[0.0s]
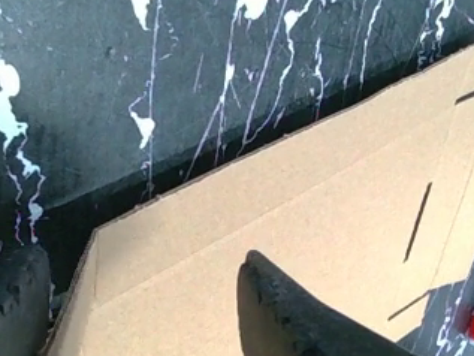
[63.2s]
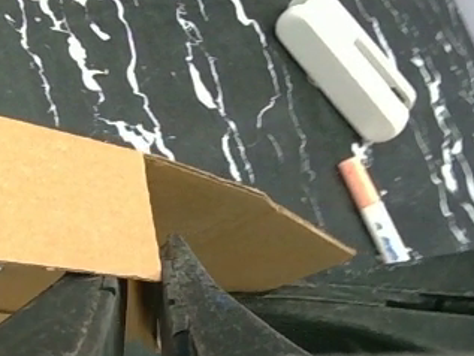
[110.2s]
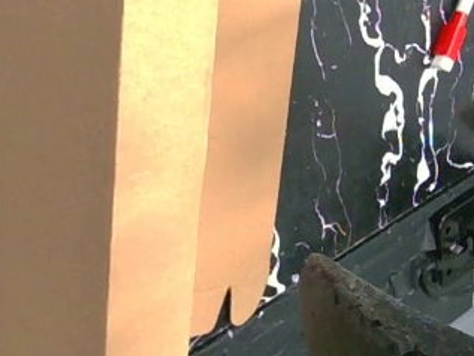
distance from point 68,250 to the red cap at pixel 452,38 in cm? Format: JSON {"estimate_cm": 35.2}
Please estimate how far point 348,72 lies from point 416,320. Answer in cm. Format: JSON {"estimate_cm": 34.7}
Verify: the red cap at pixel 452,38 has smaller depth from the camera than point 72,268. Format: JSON {"estimate": false}
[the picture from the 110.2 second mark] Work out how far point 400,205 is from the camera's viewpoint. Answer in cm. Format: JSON {"estimate_cm": 50.2}
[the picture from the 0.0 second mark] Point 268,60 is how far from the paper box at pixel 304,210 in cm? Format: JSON {"estimate_cm": 6.6}
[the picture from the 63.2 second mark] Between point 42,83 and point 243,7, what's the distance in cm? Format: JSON {"estimate_cm": 15.8}
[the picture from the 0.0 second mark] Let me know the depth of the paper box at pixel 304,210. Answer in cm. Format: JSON {"estimate_cm": 23.6}
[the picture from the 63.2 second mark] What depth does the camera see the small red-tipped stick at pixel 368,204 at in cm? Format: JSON {"estimate_cm": 40.1}
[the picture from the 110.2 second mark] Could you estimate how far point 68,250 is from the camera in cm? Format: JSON {"estimate_cm": 21.0}
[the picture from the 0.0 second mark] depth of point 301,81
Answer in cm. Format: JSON {"estimate_cm": 20.8}
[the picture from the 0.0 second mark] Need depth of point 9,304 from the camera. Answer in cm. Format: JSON {"estimate_cm": 9.7}
